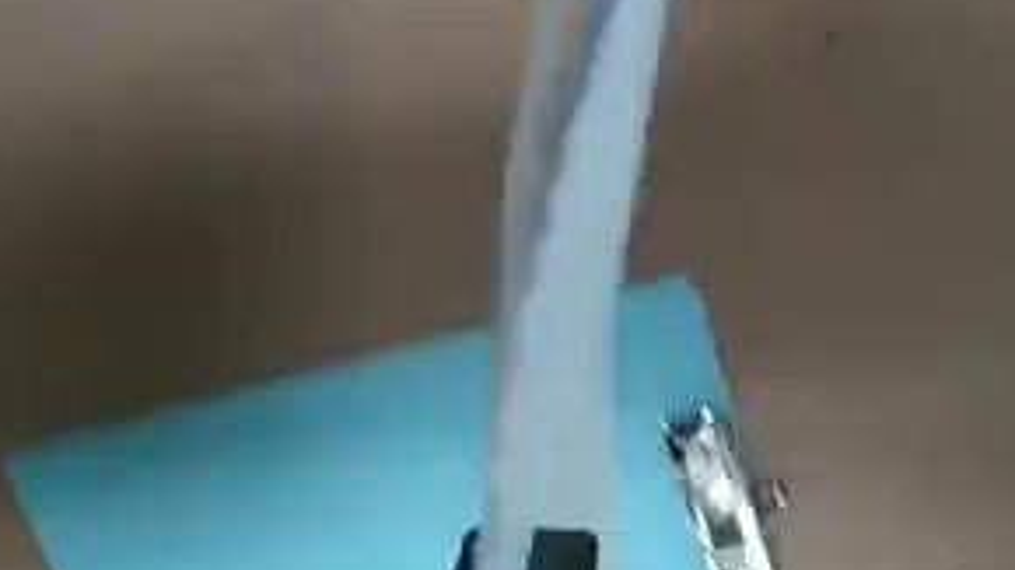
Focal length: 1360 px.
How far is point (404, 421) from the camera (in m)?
0.576
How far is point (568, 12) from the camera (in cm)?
13.3
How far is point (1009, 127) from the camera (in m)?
0.540
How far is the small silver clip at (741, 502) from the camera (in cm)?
58.3
